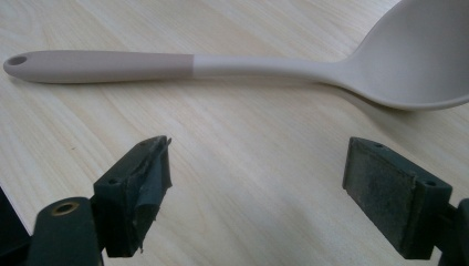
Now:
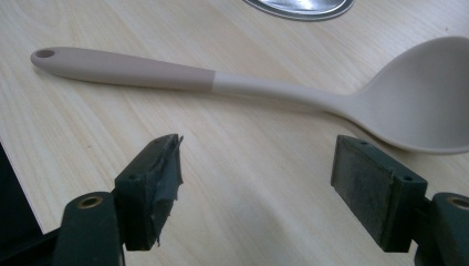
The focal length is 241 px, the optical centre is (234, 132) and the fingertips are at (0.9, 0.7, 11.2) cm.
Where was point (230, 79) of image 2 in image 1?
[210, 61]
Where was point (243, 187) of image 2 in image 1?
[237, 170]
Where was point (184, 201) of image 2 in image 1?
[176, 191]
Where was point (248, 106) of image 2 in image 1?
[234, 88]
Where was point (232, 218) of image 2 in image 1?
[229, 203]
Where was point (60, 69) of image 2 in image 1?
[35, 74]
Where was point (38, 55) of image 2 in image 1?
[10, 64]
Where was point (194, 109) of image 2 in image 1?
[178, 97]
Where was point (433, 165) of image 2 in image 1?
[436, 123]
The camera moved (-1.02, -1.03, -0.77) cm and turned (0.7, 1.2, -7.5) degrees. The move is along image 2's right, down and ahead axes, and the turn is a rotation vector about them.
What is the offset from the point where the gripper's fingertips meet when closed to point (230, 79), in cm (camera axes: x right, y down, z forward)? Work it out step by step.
Match in image 1: (210, 61)
Lens distortion: small
Without the rotation = (210, 61) rotated by (-0.7, -1.2, 7.5) degrees = (214, 61)
Disparity in y = 61 - 79 = -18 px
Pixels from centre = 61 - 132 = -71 px
Depth = (focal length · move down - pixels from centre · move ahead) / disparity = (241 · (-1.03) - (-71) · (-0.77)) / (-18) = (-248.23 - 54.67) / (-18) = -302.9 / (-18) = 16.8 cm
Right of the camera = (x - centre x) · depth / focal length = (230 - 234) · 16.8 / 241 = -0.3 cm
Down from the camera = (y - centre y) · depth / focal length = (79 - 132) · 16.8 / 241 = -3.7 cm
Offset = (right, down, depth) - fingertips = (-0.3, -3.7, 16.8) - (0.9, 0.7, 11.2) = (-1.2, -4.4, 5.6) cm
Between the fingers? no
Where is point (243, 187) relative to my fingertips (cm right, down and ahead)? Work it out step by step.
Match in image 1: (237, 170)
Lens distortion: small
Without the rotation = (237, 170) rotated by (-0.7, -1.2, 7.5) degrees = (227, 173)
Disparity in x = 227 - 243 = -16 px
Pixels from centre = 227 - 234 = -7 px
Depth = (focal length · move right - pixels from centre · move ahead) / disparity = (241 · (-1.02) - (-7) · (-0.77)) / (-16) = (-245.82 - 5.39) / (-16) = -251.21 / (-16) = 15.7 cm
Right of the camera = (x - centre x) · depth / focal length = (243 - 234) · 15.7 / 241 = 0.6 cm
Down from the camera = (y - centre y) · depth / focal length = (187 - 132) · 15.7 / 241 = 3.6 cm
Offset = (right, down, depth) - fingertips = (0.6, 3.6, 15.7) - (0.9, 0.7, 11.2) = (-0.3, 2.9, 4.5) cm
Between the fingers? no
